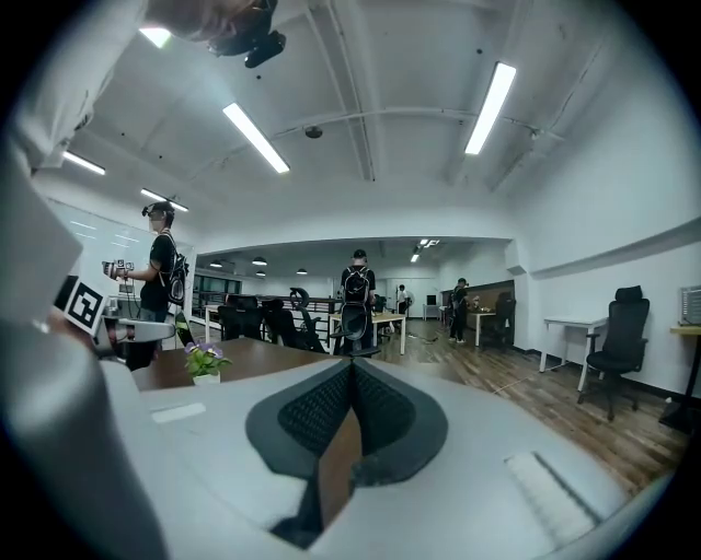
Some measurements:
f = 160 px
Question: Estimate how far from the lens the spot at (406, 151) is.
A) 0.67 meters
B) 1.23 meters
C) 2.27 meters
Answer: C

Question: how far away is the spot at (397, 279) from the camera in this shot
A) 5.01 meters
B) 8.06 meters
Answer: A

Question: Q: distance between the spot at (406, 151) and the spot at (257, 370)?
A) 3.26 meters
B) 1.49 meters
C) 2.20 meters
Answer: A

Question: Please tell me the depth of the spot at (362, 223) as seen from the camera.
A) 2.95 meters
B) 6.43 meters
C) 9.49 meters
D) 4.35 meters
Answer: A

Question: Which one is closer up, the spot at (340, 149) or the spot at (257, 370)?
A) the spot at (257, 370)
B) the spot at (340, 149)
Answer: A

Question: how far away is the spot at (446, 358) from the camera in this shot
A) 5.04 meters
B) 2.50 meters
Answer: B

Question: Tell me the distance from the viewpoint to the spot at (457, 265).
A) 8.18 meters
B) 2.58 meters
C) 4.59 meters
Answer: C

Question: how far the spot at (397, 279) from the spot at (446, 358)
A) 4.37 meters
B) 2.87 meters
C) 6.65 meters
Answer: B

